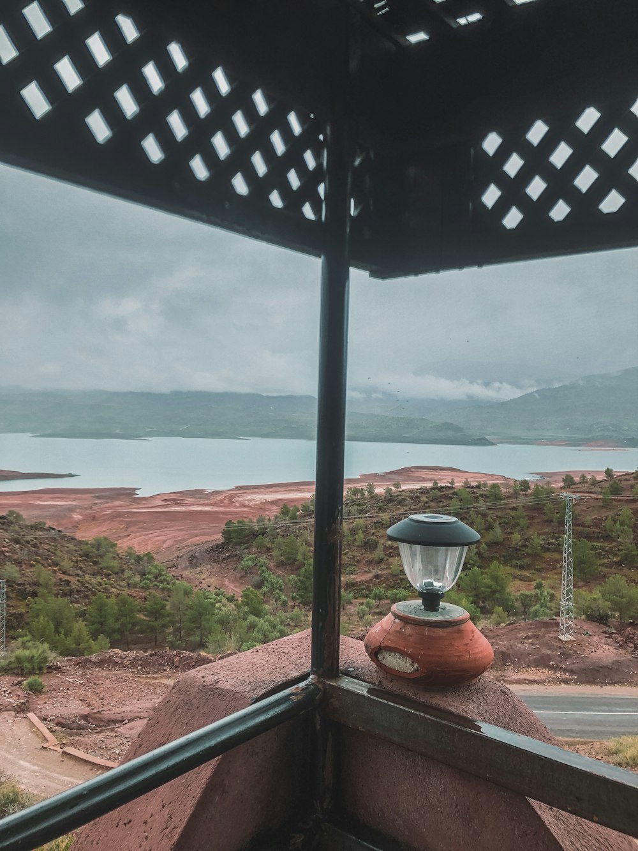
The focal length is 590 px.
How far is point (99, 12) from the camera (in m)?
0.760
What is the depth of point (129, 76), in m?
0.801
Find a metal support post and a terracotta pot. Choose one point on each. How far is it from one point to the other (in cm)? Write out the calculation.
Metal support post: pixel (333, 405), depth: about 108.4 cm
Terracotta pot: pixel (430, 644), depth: about 106.0 cm
Difference across the image: about 46.6 cm
Depth difference = 108.4 - 106.0 = 2.4 cm
Straight-line distance = sqrt(difference across the image^2 + depth difference^2) = sqrt(46.6^2 + 2.4^2) = 46.7 cm
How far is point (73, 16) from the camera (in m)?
0.732
